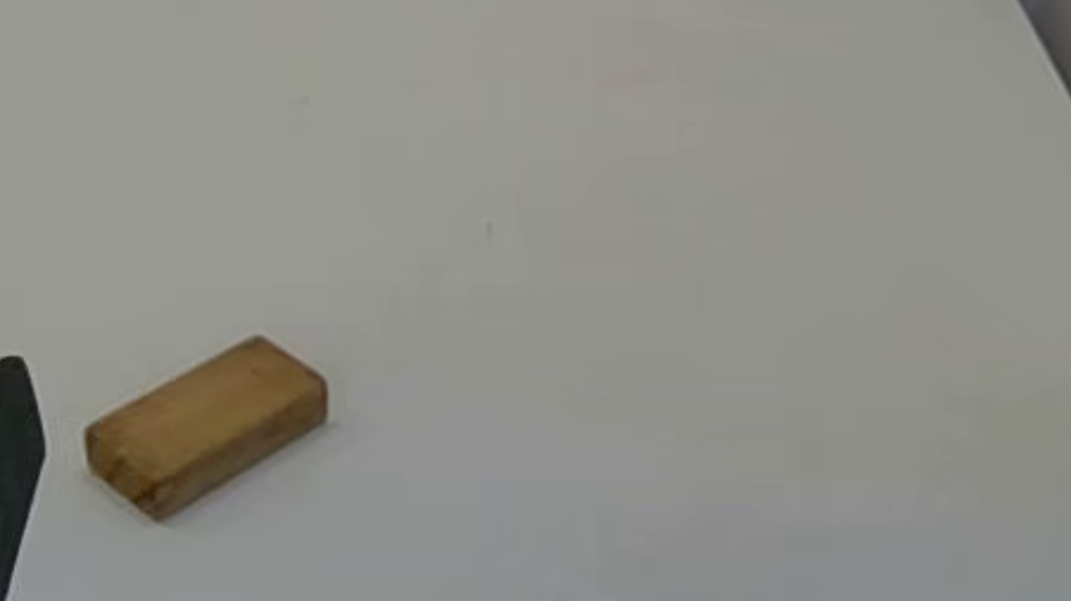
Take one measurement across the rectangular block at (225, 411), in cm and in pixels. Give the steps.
True size ≈ 6.1 cm
Opposite edges: (108, 483), (303, 364)
Size in pixels = √((303 − 108)² + (483 − 364)²) = 228 px
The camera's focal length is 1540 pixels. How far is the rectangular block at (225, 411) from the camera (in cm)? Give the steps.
Distance = focal length × true size ÷ size in pixels = 1540 × 6.1 ÷ 228 = 41.2 cm
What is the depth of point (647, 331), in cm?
46.0
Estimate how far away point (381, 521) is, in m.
0.39
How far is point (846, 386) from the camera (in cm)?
44.4
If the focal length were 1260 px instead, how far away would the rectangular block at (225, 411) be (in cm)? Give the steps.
Distance = focal length × true size ÷ size in pixels = 1260 × 6.1 ÷ 228 = 33.7 cm
